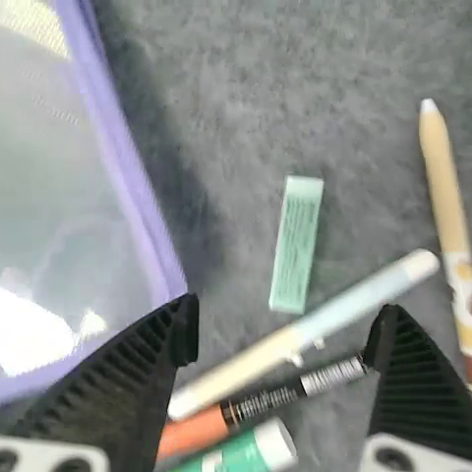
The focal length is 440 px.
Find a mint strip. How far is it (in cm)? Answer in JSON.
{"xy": [297, 243], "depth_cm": 19.1}
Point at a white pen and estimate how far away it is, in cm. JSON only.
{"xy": [339, 310], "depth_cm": 19.9}
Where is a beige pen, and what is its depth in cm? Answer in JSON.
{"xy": [447, 206], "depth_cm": 19.7}
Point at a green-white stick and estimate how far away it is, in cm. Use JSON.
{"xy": [246, 447], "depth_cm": 20.5}
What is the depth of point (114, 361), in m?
0.099
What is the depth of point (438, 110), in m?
0.200
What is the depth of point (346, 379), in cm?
20.9
